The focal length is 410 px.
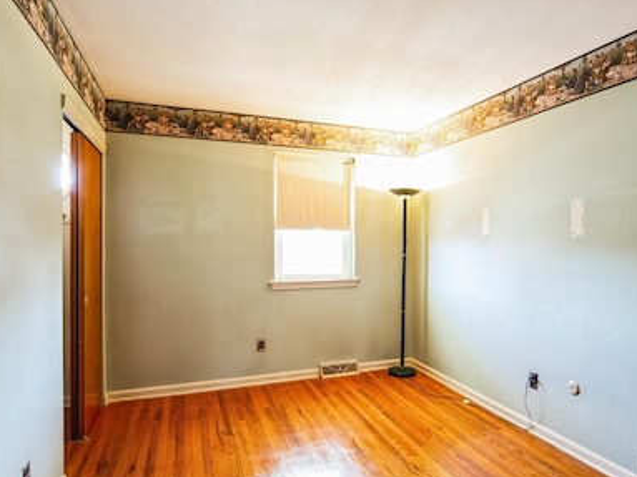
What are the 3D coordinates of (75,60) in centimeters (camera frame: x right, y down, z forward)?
(-149, -111, 270)

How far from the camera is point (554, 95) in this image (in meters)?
2.72

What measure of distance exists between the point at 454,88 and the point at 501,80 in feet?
1.15

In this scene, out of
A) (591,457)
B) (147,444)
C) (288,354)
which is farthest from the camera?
(288,354)

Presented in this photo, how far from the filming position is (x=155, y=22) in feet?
7.72

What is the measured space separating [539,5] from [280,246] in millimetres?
2931

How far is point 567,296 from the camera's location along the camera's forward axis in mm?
2617

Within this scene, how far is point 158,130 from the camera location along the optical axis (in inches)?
149

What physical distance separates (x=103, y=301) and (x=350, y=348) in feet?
7.67

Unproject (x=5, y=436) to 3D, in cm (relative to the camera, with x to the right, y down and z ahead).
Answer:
(-120, 77, 168)

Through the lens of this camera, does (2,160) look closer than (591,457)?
Yes

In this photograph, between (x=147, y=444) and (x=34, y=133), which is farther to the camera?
(x=147, y=444)

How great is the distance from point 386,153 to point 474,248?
151 centimetres

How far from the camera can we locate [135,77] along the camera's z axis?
3.17 metres

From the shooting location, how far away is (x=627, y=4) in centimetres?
194

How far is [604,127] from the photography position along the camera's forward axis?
2394mm

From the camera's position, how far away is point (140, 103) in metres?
3.74

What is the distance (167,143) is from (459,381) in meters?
3.47

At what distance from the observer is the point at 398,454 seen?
2651 millimetres

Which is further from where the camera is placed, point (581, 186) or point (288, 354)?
point (288, 354)

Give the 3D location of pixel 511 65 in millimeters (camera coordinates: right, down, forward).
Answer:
(1337, -1186, 2700)

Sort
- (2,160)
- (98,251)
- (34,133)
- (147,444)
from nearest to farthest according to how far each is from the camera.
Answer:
1. (2,160)
2. (34,133)
3. (147,444)
4. (98,251)

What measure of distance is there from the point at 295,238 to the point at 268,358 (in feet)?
4.01
